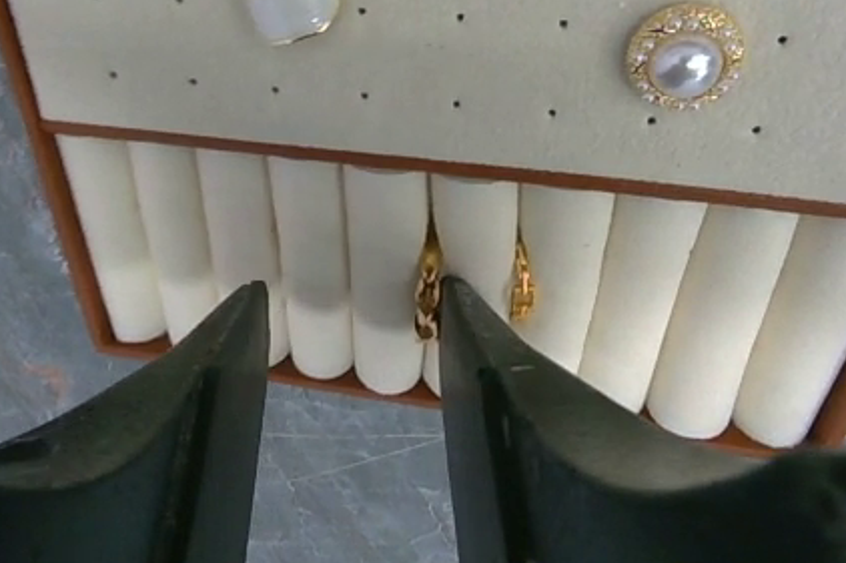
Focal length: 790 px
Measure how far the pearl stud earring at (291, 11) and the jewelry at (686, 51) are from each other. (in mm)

About 55 mm.

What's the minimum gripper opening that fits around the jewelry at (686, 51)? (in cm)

About 1.5 cm across.

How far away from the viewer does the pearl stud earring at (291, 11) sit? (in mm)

115 mm.

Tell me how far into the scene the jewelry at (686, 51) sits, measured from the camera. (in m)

Roughly 0.106 m.

